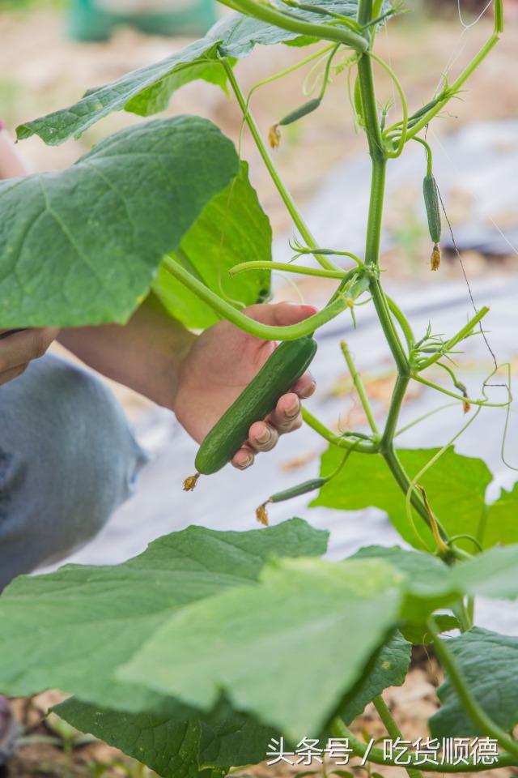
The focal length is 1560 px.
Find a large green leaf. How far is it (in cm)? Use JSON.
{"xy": [276, 642], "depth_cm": 77.2}
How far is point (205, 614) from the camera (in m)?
0.801
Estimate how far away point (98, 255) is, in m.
0.944
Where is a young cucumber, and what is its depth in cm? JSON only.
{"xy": [255, 403], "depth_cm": 117.5}
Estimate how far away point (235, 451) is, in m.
1.211
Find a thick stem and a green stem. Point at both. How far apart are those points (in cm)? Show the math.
Thick stem: at (251, 322), depth ≈ 105.2 cm
Green stem: at (377, 191), depth ≈ 105.2 cm
Gap across the image ≈ 12.3 cm
Depth gap = 105.2 - 105.2 = 0.0 cm
Distance = sqrt(gap across the image^2 + depth gap^2) = sqrt(12.3^2 + 0.0^2) = 12.3 cm
